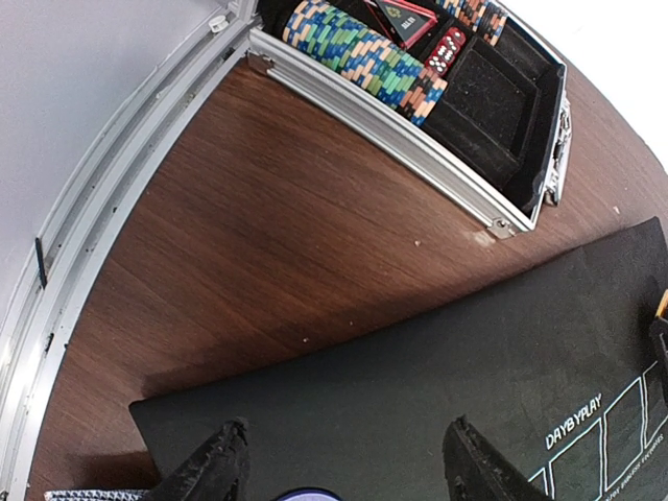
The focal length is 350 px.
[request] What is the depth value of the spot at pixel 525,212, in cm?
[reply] 20.0cm
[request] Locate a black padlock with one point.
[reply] Not in this picture
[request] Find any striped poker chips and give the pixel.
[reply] 355,52
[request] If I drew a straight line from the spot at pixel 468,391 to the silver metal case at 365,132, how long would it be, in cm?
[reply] 16.7cm
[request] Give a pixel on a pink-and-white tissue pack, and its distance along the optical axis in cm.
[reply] No pink-and-white tissue pack in this image
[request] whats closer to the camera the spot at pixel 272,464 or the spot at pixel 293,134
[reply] The spot at pixel 272,464
